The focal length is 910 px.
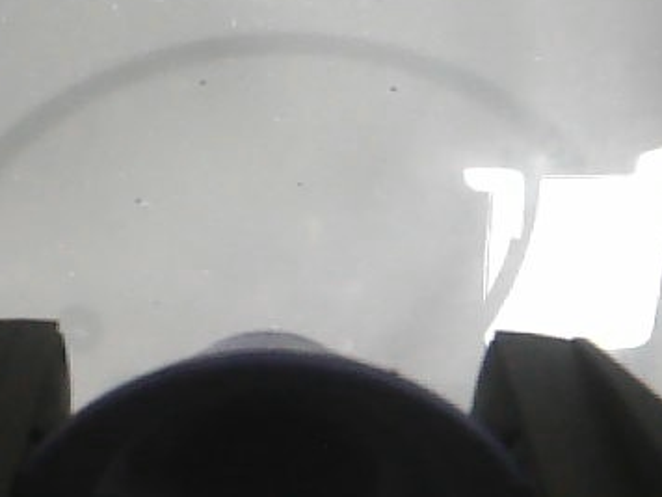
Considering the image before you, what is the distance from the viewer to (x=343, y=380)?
96mm

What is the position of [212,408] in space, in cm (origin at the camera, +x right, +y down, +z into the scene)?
(-1.2, 1.7, 9.7)

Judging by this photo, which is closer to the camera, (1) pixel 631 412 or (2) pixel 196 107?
(1) pixel 631 412

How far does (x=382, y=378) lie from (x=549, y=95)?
12.1cm

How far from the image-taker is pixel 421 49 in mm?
192

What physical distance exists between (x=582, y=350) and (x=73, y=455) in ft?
0.199

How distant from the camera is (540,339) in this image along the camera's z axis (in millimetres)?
116

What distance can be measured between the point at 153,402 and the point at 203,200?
106 millimetres

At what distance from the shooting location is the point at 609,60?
0.198 m

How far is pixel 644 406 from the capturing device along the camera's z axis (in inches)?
3.95

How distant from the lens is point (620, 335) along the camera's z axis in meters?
0.217

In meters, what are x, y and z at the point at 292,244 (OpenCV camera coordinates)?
(-0.008, -0.001, 0.203)

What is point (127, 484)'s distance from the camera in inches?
3.86

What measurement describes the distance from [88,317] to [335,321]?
0.056 m

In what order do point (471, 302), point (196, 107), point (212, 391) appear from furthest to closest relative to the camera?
point (471, 302) > point (196, 107) > point (212, 391)

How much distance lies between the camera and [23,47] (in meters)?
0.181

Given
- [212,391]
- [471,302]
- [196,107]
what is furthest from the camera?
[471,302]

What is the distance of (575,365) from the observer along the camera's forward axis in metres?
0.112

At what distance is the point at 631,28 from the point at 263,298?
9.8cm

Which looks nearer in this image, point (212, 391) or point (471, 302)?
point (212, 391)

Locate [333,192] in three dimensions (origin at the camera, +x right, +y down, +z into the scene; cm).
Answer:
(0.1, -1.2, 20.1)

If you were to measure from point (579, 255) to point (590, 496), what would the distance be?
0.122 metres
